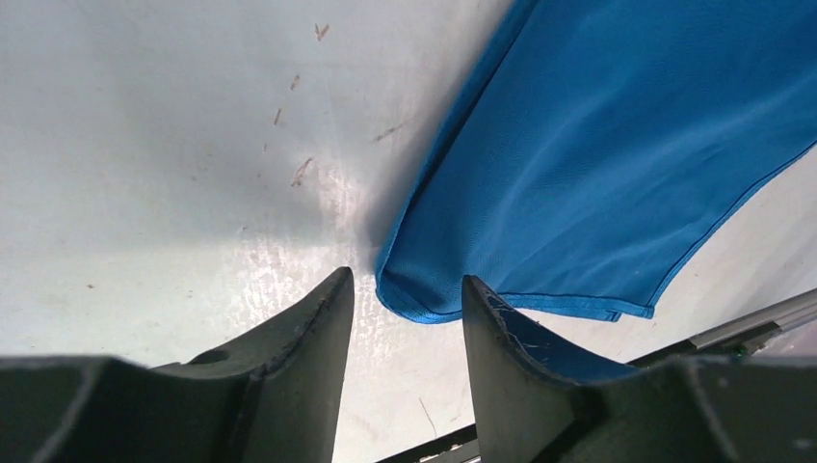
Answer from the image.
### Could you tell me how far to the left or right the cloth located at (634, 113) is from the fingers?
right: 0.099m

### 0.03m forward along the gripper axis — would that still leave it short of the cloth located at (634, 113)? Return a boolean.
true

